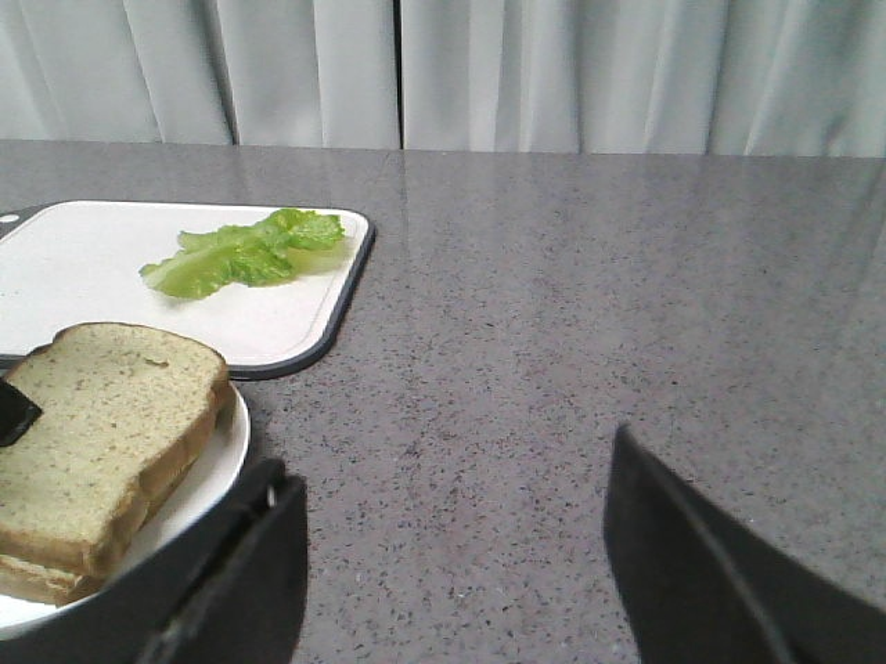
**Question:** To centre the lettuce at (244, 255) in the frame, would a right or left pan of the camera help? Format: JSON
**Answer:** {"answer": "left"}

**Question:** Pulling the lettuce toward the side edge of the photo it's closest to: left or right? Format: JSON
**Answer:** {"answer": "left"}

